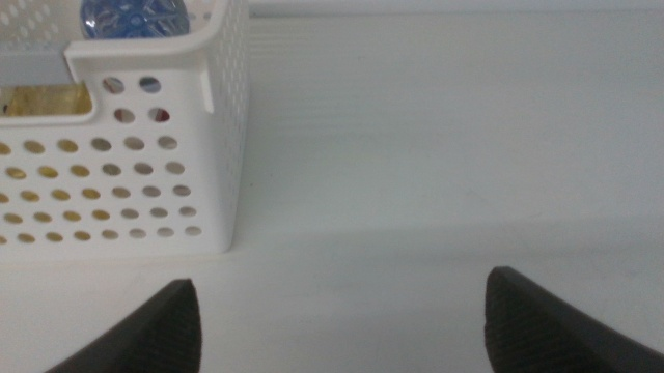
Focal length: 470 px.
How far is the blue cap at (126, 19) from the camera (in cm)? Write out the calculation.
Actual span ≈ 6.9 cm
Opposite edges: (80, 19), (188, 19)
Span in pixels = 188 − 80 = 108 px
Depth = focal length × actual span ÷ span in pixels = 470 × 6.9 ÷ 108 = 30.0 cm
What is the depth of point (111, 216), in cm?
25.3
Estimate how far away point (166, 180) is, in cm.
23.8
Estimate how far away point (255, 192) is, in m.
0.33
